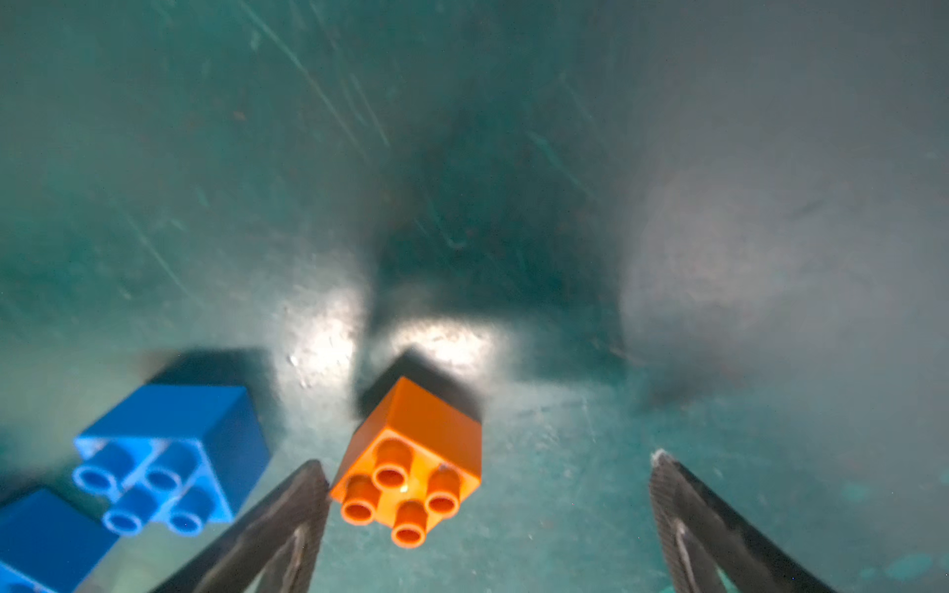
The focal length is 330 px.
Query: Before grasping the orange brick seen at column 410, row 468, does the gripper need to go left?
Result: Yes.
